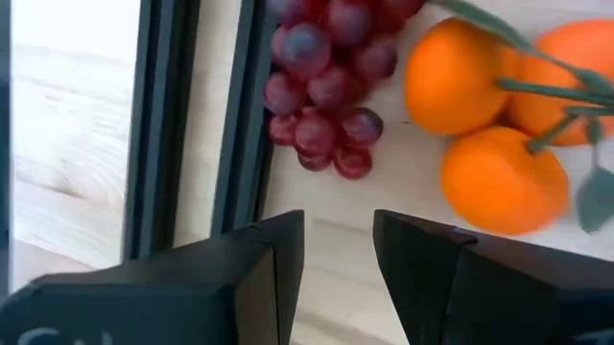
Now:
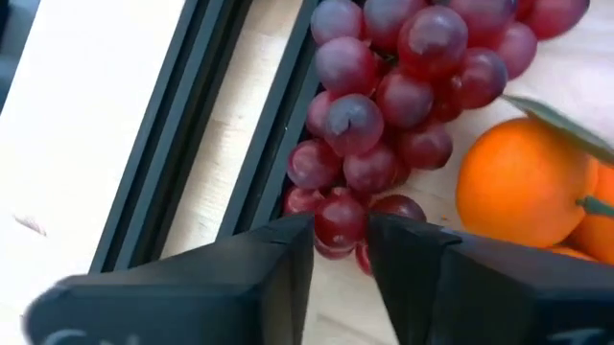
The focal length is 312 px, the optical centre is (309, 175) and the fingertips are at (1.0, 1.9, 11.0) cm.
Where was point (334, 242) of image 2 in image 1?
[313, 156]
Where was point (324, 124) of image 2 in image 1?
[283, 54]
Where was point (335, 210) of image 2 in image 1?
[308, 128]
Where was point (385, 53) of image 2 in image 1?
out of view
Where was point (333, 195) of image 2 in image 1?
[304, 114]
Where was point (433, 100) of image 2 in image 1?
[371, 16]
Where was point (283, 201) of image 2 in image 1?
[267, 131]
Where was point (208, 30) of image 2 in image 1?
[170, 1]
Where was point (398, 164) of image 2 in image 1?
[354, 78]
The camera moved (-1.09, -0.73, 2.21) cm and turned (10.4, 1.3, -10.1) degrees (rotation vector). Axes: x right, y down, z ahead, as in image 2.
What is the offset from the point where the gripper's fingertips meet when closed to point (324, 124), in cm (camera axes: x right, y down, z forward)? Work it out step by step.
Match in image 1: (283, 54)
Lens distortion: small
Corrected for the turn = (283, 54) rotated by (-10.4, -1.3, 10.1) degrees = (293, 112)
Shift in x = 293 - 324 = -31 px
Pixels from centre = 293 - 309 = -16 px
Depth = (focal length * move right - pixels from centre * move ahead) / shift = (312 * (-1.09) - (-16) * 2.21) / (-31) = (-340.08 - (-35.36)) / (-31) = -304.72 / (-31) = 9.8 cm
Right of the camera = (x - centre x) * depth / focal length = (324 - 309) * 9.8 / 312 = 0.5 cm
Down from the camera = (y - centre y) * depth / focal length = (124 - 175) * 9.8 / 312 = -1.6 cm
From the fingertips = (right, down, depth) - fingertips = (0.5, -1.6, 9.8) - (1.0, 1.9, 11.0) = (-0.5, -3.5, -1.2) cm
Would the fingertips close on that exact spot? no
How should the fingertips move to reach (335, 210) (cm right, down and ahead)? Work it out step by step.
Match in image 1: (308, 128)
Lens distortion: small
Corrected for the turn = (308, 128) rotated by (-10.4, -1.3, 10.1) degrees = (304, 185)
Shift in x = 304 - 335 = -31 px
Pixels from centre = 304 - 309 = -5 px
Depth = (focal length * move right - pixels from centre * move ahead) / shift = (312 * (-1.09) - (-5) * 2.21) / (-31) = (-340.08 - (-11.05)) / (-31) = -329.03 / (-31) = 10.6 cm
Right of the camera = (x - centre x) * depth / focal length = (335 - 309) * 10.6 / 312 = 0.9 cm
Down from the camera = (y - centre y) * depth / focal length = (210 - 175) * 10.6 / 312 = 1.2 cm
From the fingertips = (right, down, depth) - fingertips = (0.9, 1.2, 10.6) - (1.0, 1.9, 11.0) = (-0.1, -0.7, -0.4) cm
Would the fingertips close on that exact spot? yes
